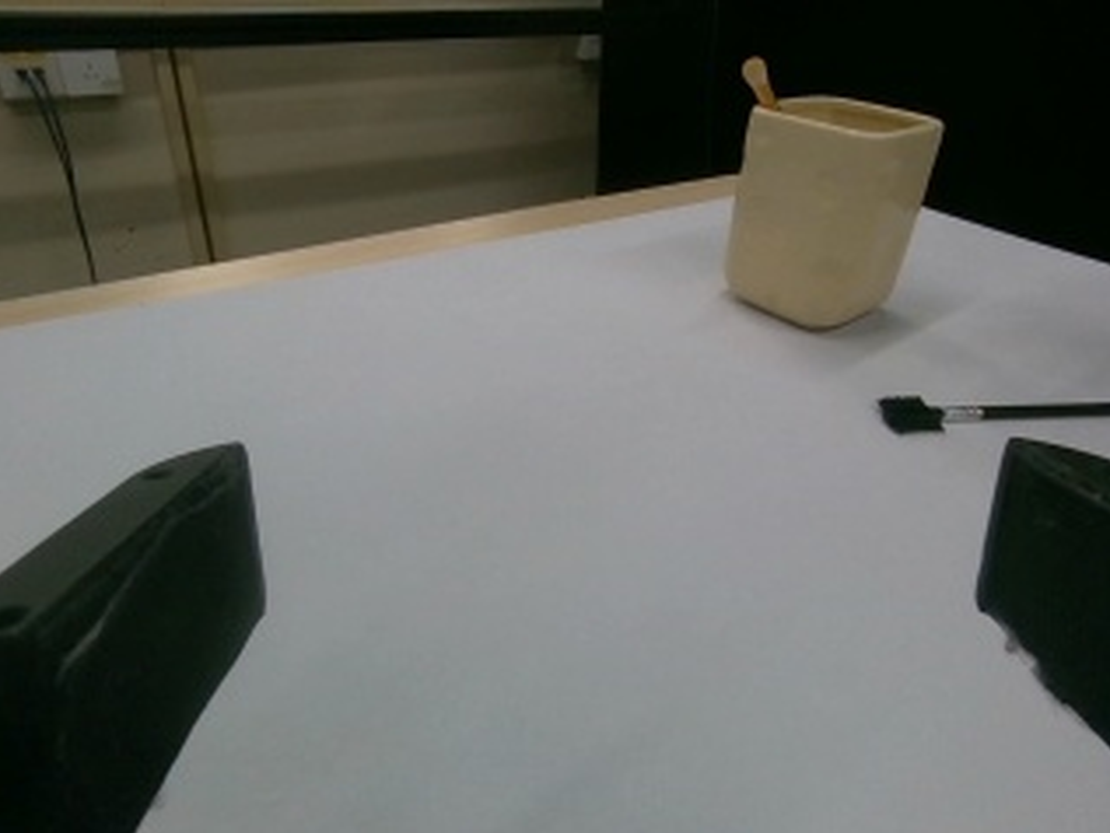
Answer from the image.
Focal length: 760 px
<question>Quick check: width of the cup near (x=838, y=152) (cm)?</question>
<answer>9.9 centimetres</answer>
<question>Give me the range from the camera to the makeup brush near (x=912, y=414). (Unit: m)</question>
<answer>0.356 metres</answer>
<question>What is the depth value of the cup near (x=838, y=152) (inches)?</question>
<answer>14.9 inches</answer>
